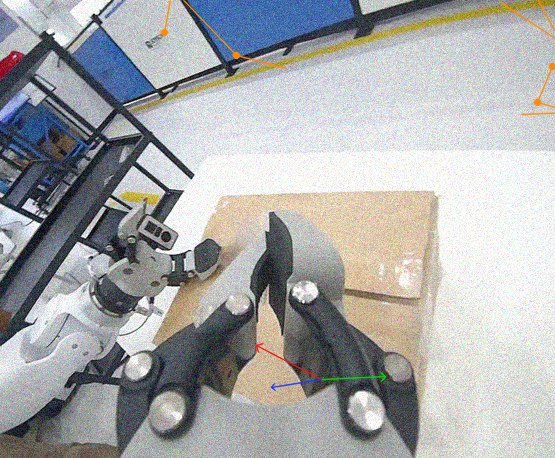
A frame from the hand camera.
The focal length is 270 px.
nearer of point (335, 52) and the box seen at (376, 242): box seen at (376, 242)
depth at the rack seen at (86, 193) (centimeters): 88
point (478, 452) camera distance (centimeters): 27
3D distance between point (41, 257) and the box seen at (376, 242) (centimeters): 94
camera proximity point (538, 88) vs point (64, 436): point (538, 88)
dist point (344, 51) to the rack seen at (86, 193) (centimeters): 206
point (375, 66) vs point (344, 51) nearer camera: point (375, 66)
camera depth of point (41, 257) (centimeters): 77
